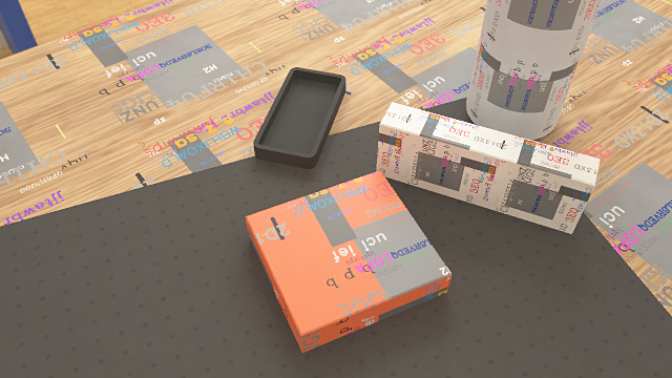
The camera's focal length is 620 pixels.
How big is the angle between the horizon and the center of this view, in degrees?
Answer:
49
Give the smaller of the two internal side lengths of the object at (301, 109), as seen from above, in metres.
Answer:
0.037
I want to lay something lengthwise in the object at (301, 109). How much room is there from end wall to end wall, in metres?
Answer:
0.083
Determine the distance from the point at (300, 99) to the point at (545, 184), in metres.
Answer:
0.190
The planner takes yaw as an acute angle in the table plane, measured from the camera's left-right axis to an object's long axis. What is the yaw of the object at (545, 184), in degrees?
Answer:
23
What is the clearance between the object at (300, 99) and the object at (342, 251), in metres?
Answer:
0.036
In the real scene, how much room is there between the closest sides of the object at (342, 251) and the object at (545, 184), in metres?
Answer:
0.012
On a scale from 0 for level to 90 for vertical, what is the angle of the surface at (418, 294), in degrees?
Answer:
90
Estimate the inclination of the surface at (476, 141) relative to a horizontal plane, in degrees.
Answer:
0
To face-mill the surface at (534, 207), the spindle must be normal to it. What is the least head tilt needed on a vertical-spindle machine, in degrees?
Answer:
90
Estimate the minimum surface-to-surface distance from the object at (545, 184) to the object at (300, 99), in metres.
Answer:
0.041
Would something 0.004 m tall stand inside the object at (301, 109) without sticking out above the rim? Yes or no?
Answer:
Yes
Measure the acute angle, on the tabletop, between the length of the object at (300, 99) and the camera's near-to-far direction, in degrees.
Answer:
15
